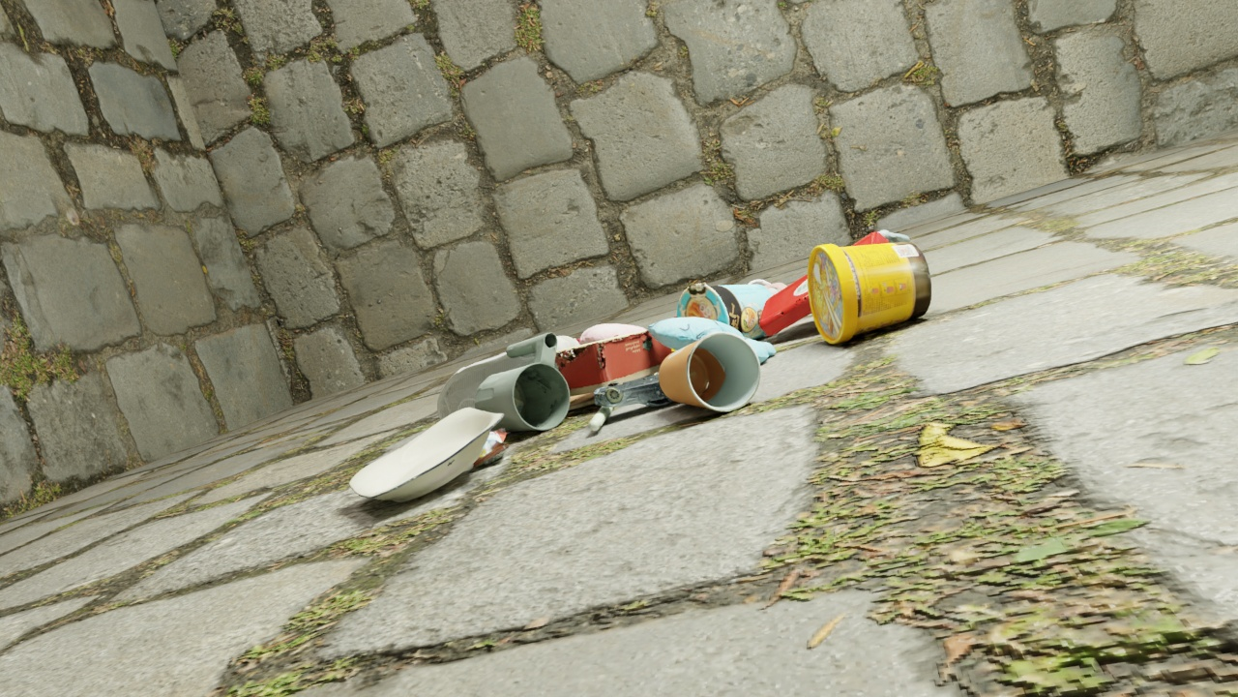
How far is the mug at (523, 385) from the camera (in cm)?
113.2
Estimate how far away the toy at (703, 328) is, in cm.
114.6
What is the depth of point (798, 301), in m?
1.185
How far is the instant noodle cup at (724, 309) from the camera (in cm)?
129.3
